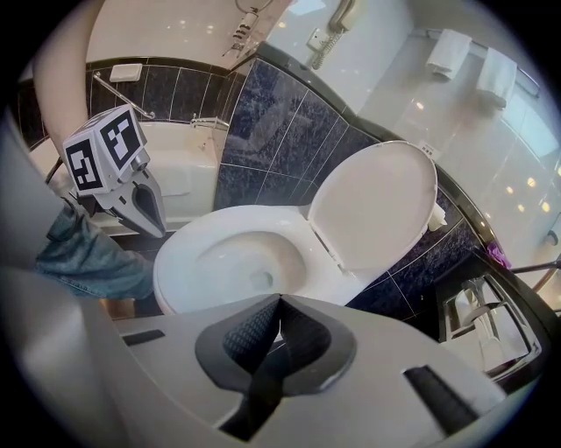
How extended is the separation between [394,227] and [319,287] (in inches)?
10.98

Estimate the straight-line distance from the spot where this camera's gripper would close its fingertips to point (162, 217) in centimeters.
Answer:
22.9

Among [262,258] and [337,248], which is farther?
[262,258]

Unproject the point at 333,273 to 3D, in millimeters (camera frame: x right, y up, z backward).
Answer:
(155, -134, -368)

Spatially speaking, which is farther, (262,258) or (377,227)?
(262,258)

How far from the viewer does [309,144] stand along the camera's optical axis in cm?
59.5

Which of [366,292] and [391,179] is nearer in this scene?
[391,179]

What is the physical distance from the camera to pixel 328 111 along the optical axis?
473 mm

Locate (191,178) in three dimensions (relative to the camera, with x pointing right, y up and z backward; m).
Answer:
(-0.399, 0.221, -0.501)

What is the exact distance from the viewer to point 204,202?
2.057 ft

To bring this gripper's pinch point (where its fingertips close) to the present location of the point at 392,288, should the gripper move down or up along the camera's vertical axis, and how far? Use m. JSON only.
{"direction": "down", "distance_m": 0.227}

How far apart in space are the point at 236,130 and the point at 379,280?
898mm

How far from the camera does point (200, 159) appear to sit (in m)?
0.505

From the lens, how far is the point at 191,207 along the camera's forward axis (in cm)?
61.2

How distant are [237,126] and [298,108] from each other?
0.838ft

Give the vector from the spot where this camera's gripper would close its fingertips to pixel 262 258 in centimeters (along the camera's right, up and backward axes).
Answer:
(-6.7, -6.4, -39.7)

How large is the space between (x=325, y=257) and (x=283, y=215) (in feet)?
0.647

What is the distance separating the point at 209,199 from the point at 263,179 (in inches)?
11.86

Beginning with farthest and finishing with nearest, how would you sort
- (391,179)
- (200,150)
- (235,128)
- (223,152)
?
(200,150), (223,152), (235,128), (391,179)

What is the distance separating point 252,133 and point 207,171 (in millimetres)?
257

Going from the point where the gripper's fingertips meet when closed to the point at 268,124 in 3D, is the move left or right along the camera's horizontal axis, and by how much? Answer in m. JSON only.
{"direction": "left", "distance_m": 0.044}

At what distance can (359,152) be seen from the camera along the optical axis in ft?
1.255

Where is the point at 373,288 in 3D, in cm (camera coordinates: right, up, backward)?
(46.3, -30.0, -55.3)

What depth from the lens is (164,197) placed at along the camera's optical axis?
49.2 centimetres

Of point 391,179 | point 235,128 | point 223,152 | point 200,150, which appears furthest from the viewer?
point 200,150

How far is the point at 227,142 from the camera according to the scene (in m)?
0.433

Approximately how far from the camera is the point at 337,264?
0.393 m
